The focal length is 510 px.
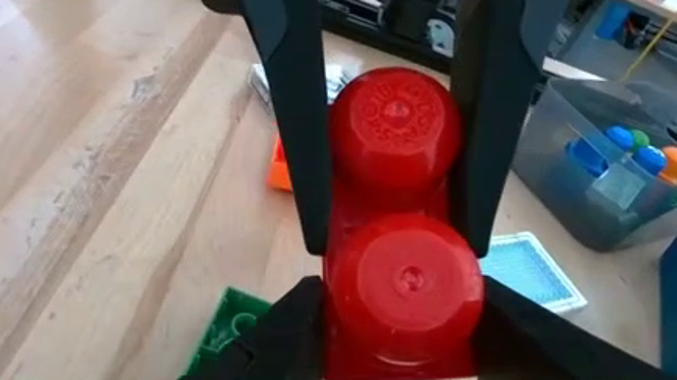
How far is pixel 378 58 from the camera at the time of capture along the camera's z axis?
54.9 centimetres

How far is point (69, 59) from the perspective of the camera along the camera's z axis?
373 millimetres

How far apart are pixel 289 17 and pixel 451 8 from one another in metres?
0.526

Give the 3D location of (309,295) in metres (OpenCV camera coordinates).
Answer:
(-0.005, 0.020, 0.094)

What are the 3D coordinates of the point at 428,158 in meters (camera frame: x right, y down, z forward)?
(0.017, -0.006, 0.095)

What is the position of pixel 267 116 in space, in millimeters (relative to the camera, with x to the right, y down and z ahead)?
(-56, -58, 403)

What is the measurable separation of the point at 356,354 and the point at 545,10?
2.85 inches

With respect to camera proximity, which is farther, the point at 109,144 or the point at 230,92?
the point at 230,92

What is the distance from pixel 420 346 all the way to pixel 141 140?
0.296 meters

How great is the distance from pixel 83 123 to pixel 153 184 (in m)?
0.069

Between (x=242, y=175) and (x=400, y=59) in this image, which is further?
(x=400, y=59)

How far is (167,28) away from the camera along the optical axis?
17.81 inches

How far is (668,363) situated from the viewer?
12.82 inches

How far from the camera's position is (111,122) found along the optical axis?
33.8 cm

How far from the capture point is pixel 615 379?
2.38 inches

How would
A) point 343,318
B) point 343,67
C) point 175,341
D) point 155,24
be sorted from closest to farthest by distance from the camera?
point 343,318
point 175,341
point 155,24
point 343,67

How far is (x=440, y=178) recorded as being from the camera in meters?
0.098

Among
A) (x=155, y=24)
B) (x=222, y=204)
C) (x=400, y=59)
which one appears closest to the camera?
(x=222, y=204)

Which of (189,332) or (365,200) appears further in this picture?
(189,332)

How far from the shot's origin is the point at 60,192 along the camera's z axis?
0.282m

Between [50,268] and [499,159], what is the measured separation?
0.233 m

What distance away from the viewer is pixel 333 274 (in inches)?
3.51

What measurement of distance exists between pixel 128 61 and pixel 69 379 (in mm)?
262
